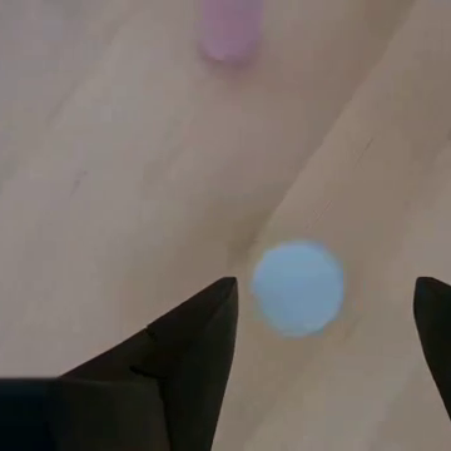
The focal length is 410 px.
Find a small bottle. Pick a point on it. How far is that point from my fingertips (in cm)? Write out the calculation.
Where the fingertips would meet: at (324, 300), depth ~ 11.0 cm
Small bottle: at (231, 18), depth ~ 17.0 cm
Ahead = object depth - fingertip depth = 17.0 - 11.0 = 6.0 cm
Right of the fingertips ~ -3.4 cm
Down from the fingertips ~ -10.8 cm
Total distance = sqrt(ahead**2 + right**2 + down**2) = sqrt(6.0**2 + (-3.4)**2 + (-10.8)**2) = 12.8 cm
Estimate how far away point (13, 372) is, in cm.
16.1
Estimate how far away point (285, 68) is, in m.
0.174
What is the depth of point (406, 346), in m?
0.187
